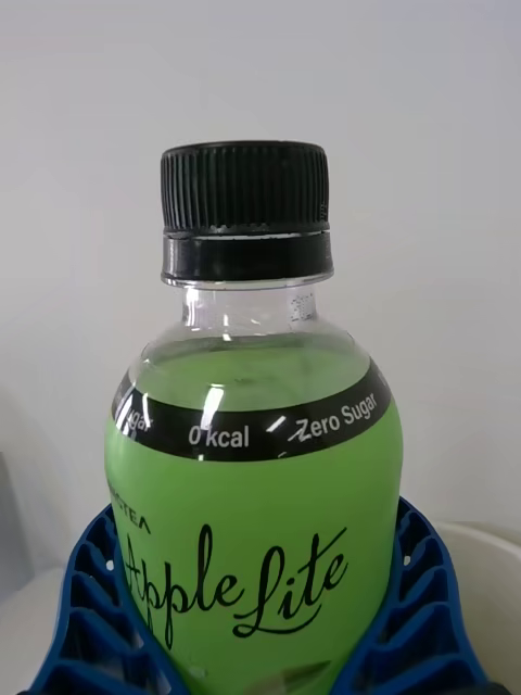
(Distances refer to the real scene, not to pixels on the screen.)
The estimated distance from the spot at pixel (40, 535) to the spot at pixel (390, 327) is 80.9 centimeters.
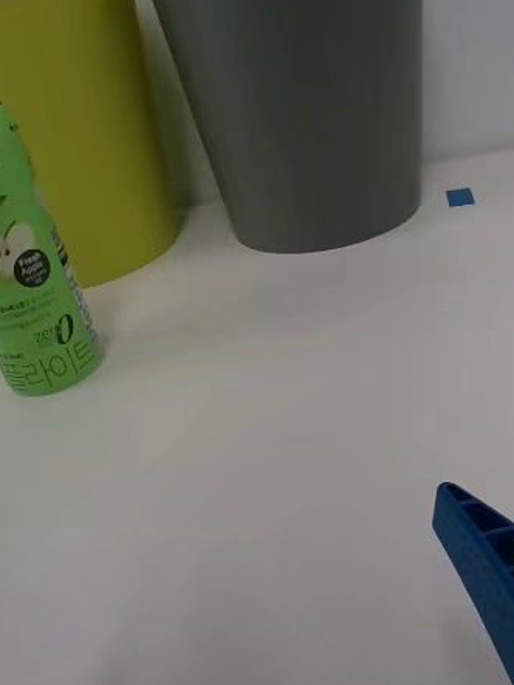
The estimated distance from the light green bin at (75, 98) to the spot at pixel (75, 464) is 27.3 centimeters.
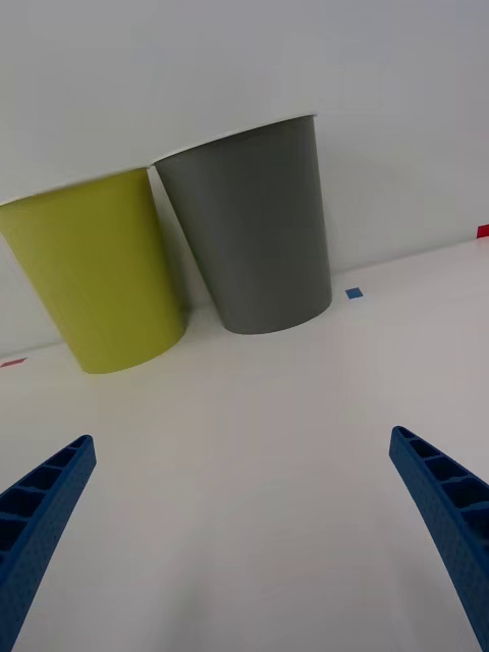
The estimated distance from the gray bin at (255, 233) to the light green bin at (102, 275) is 18.6 centimeters.
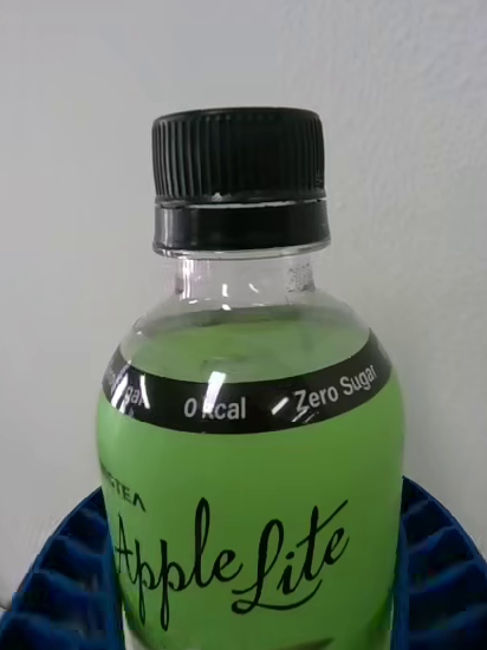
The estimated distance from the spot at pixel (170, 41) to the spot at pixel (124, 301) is 18.1 centimeters.
